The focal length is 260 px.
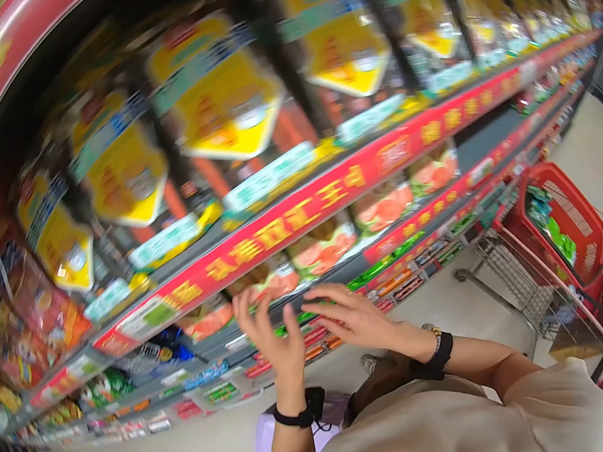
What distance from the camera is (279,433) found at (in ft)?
1.096

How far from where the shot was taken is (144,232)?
0.208 m

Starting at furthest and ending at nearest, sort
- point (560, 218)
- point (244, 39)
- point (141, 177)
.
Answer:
1. point (560, 218)
2. point (141, 177)
3. point (244, 39)

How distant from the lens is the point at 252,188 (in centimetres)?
21.2

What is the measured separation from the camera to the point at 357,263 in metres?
0.444

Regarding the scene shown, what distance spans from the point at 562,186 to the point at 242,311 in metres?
1.088

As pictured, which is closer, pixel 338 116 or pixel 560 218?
pixel 338 116

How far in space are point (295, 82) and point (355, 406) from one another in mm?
564

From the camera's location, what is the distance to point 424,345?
12.88 inches

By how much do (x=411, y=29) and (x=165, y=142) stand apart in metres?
0.254

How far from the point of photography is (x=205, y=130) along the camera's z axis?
0.594 feet

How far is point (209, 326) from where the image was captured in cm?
41.5

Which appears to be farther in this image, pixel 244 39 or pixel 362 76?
pixel 362 76

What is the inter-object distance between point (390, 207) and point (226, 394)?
0.898 meters

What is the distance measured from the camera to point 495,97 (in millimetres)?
254

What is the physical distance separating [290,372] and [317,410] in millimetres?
124

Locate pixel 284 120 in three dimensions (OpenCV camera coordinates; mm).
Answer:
(-15, -86, 201)

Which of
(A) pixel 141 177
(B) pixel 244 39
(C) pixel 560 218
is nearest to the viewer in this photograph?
(B) pixel 244 39

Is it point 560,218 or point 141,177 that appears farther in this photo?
point 560,218

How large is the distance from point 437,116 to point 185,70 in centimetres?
25.0

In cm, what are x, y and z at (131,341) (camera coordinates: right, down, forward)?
(-20.6, 13.7, 24.0)

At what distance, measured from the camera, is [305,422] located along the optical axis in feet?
1.121

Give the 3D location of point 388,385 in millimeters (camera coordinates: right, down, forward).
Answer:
(162, 317, 423)
